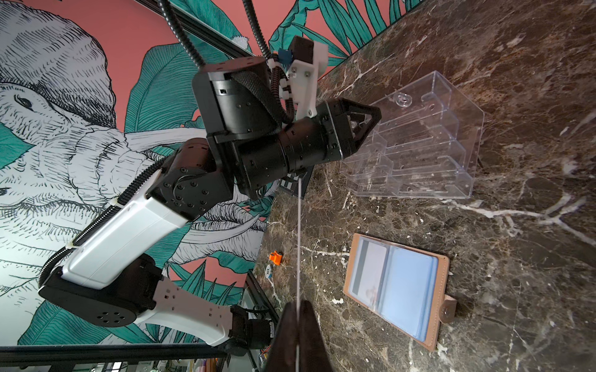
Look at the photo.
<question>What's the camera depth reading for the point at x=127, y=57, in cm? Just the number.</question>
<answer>64.0</answer>
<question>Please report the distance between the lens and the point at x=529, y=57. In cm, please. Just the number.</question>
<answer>24.1</answer>
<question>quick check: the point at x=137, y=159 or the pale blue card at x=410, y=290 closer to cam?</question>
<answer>pale blue card at x=410, y=290</answer>
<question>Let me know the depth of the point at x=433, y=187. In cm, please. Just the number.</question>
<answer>29.5</answer>
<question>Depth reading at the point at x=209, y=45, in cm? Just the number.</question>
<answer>73.7</answer>
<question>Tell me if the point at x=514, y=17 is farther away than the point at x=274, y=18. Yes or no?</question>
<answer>no</answer>
